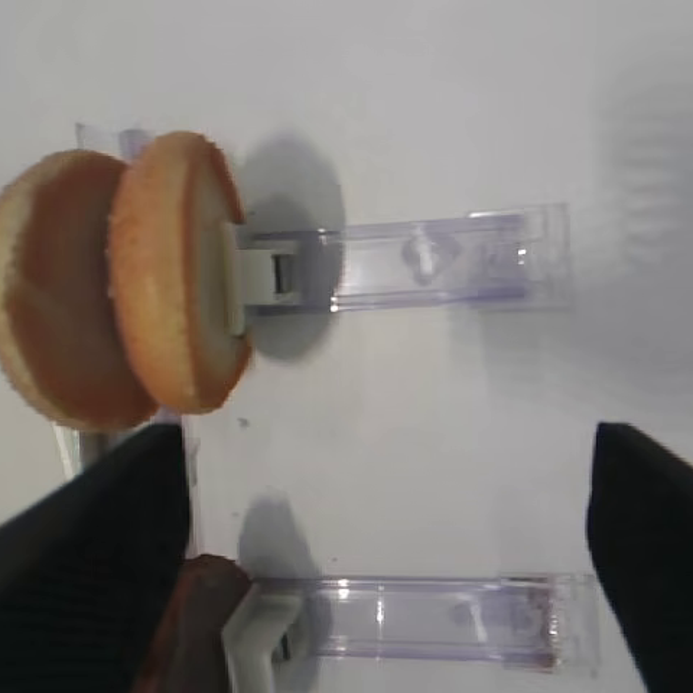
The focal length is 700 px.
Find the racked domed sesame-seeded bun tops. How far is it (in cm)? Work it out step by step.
Location: (182, 270)
Opposite edges: (168, 135), (187, 413)
Span in the image = √((187 - 168)² + (413 - 135)²) = 279 px
Real span ≈ 8.4 cm
Depth = focal length · real span / span in the image = 700 · 8.4 / 279 = 21.1 cm
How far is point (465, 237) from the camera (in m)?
0.272
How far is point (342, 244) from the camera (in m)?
0.280
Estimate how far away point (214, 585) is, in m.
0.260
